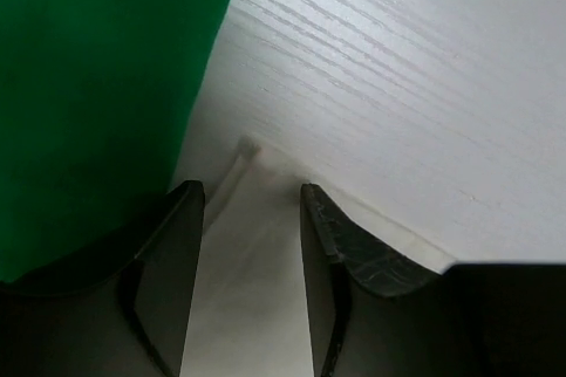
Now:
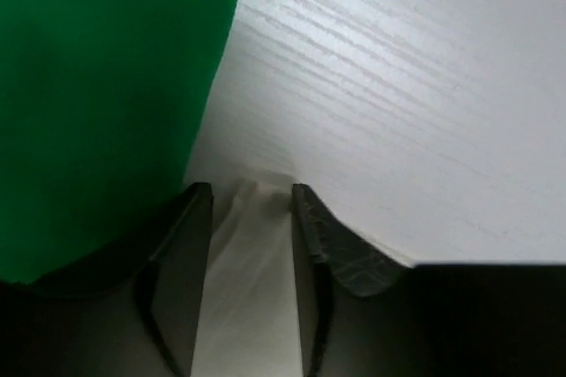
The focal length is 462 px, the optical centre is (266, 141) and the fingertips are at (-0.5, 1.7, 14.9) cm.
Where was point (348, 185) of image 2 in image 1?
[345, 151]
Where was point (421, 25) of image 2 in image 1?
out of view
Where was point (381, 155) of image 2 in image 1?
[379, 122]
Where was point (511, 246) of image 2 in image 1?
[504, 217]
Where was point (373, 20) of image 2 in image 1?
out of view
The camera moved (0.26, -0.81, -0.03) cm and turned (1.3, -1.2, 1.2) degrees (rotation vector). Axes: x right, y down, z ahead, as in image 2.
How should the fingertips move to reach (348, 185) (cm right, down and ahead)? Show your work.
In image 1: (345, 151)
Lens distortion: small
Without the rotation = (345, 151) rotated by (-1.3, 1.2, -1.2) degrees = (355, 160)
Disparity in y = 160 - 185 = -25 px
Pixels from centre = 160 - 141 = 19 px
Depth = (focal length × move down - pixels from centre × move ahead) / disparity = (462 × (-0.81) - 19 × (-0.03)) / (-25) = (-374.22 - (-0.57)) / (-25) = -373.65 / (-25) = 14.9 cm
Right of the camera = (x - centre x) × depth / focal length = (348 - 266) × 14.9 / 462 = 2.6 cm
Down from the camera = (y - centre y) × depth / focal length = (185 - 141) × 14.9 / 462 = 1.4 cm
Offset = (right, down, depth) - fingertips = (2.6, 1.4, 14.9) - (-0.5, 1.7, 14.9) = (3.1, -0.3, 0.0) cm
Is that point where the fingertips would close? maybe
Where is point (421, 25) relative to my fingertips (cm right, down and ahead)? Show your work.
In image 1: out of view, so can't triangulate
Depth by eye ≈ 14.6 cm
Right of the camera = (x - centre x) × depth / focal length = (421 - 266) × 14.6 / 462 = 4.9 cm
Down from the camera = (y - centre y) × depth / focal length = (25 - 141) × 14.6 / 462 = -3.7 cm
Offset = (right, down, depth) - fingertips = (4.9, -3.7, 14.6) - (-0.5, 1.7, 14.9) = (5.4, -5.4, -0.3) cm
Is that point where the fingertips would close? no
